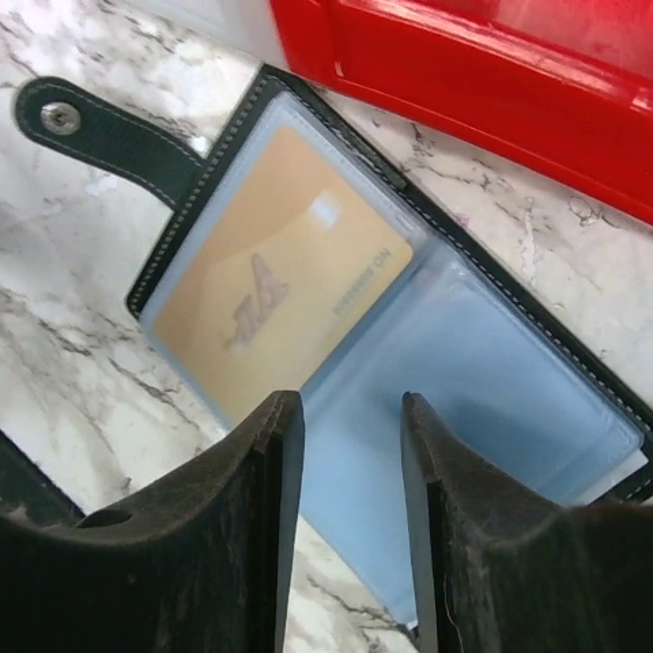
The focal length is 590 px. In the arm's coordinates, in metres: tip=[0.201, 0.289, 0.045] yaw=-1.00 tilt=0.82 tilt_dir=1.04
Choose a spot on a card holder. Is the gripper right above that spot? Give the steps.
Card holder: pixel (431, 327)
Spot straight below the gripper: (388, 382)
Offset right in the image ~ 0.012 m
Offset up in the image ~ 0.017 m
Image right, in the arm's axes = (cos(yaw), sin(yaw)) = (cos(-1.00), sin(-1.00)) = (0.540, -0.841)
Image up, in the arm's axes = (-sin(yaw), cos(yaw)) = (0.841, 0.540)
Move = offset right * image right + offset up * image up = 0.012 * (0.540, -0.841) + 0.017 * (0.841, 0.540) = (0.021, -0.001) m
Target = tip + move = (0.201, 0.289) + (0.021, -0.001) = (0.222, 0.288) m
Distance to move = sqrt(0.021**2 + (-0.001)**2) = 0.021 m
Lined up (within 0.02 m)? 0.021 >= 0.02, so no
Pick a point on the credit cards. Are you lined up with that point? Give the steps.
Credit cards: pixel (274, 293)
Spot straight below the gripper: (388, 382)
Offset right in the image ~ -0.036 m
Offset up in the image ~ 0.025 m
Image right, in the arm's axes = (cos(yaw), sin(yaw)) = (cos(-1.00), sin(-1.00)) = (0.540, -0.841)
Image up, in the arm's axes = (-sin(yaw), cos(yaw)) = (0.841, 0.540)
Move = offset right * image right + offset up * image up = -0.036 * (0.540, -0.841) + 0.025 * (0.841, 0.540) = (0.002, 0.044) m
Target = tip + move = (0.201, 0.289) + (0.002, 0.044) = (0.203, 0.333) m
Distance to move = sqrt(0.002**2 + 0.044**2) = 0.044 m
Lined up (within 0.02 m)? 0.044 >= 0.02, so no
